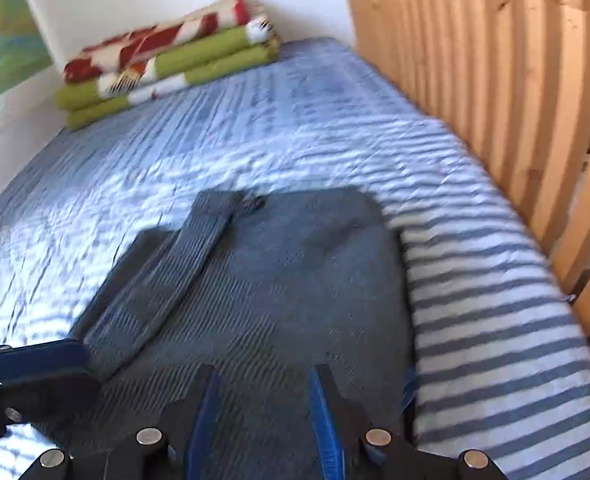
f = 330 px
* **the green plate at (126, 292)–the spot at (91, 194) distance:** not visible
* **pants pixel:** (261, 303)
